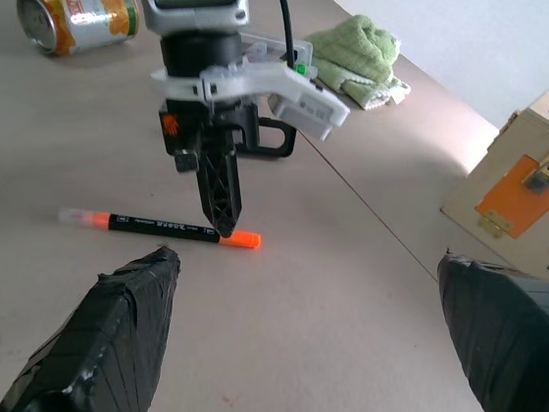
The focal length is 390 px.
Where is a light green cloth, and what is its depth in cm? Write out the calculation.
Pixel: (356, 53)
Edge pixels: (346, 21), (373, 107)
Size in pixels = √((373 - 346)² + (107 - 21)²) = 90 px
Real size ≈ 11.2 cm
Depth = focal length · real size / size in pixels = 390 · 11.2 / 90 = 48.5 cm
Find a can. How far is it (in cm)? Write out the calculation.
Pixel: (64, 26)
Edge pixels: (23, 27), (137, 27)
Size in pixels = 137 - 23 = 114 px
Real size ≈ 10.7 cm
Depth = focal length · real size / size in pixels = 390 · 10.7 / 114 = 36.6 cm
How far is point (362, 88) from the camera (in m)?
0.488
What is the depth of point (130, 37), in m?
0.416
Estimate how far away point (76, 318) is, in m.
0.063
